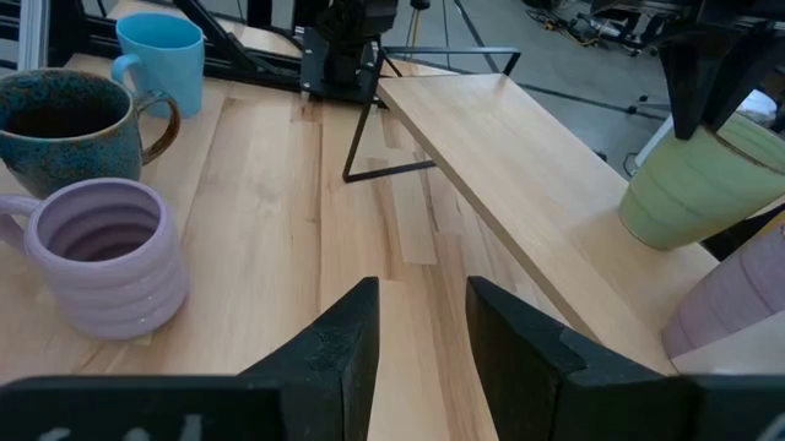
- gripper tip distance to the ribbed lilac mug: 31.9 cm.
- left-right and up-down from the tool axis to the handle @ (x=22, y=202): 25.7 cm to the left / 2.4 cm down.
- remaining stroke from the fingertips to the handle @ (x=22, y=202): 15.5 cm.
